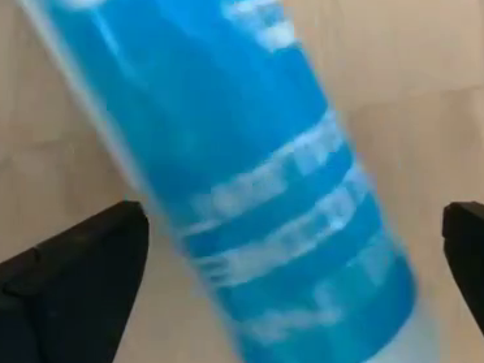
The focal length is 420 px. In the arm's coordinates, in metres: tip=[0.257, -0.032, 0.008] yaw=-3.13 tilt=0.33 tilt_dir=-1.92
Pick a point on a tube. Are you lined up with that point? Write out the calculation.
Tube: at (253, 164)
Going straight down, the gripper lands at: (295, 211)
Offset right in the image ≈ -0.015 m
Offset up in the image ≈ 0.015 m
Image right, in the arm's axes = (cos(yaw), sin(yaw)) = (cos(-3.13), sin(-3.13)) = (-1.000, -0.012)
Image up, in the arm's axes = (-sin(yaw), cos(yaw)) = (0.012, -1.000)
Move = offset right · image right + offset up · image up = -0.015 · (-1.000, -0.012) + 0.015 · (0.012, -1.000) = (0.015, -0.015) m
Target = tip + move = (0.257, -0.032) + (0.015, -0.015) = (0.272, -0.047) m
Distance to move = √(0.015² + (-0.015)²) = 0.021 m
Lined up (within 0.02 m)? 0.021 ≥ 0.02, so no
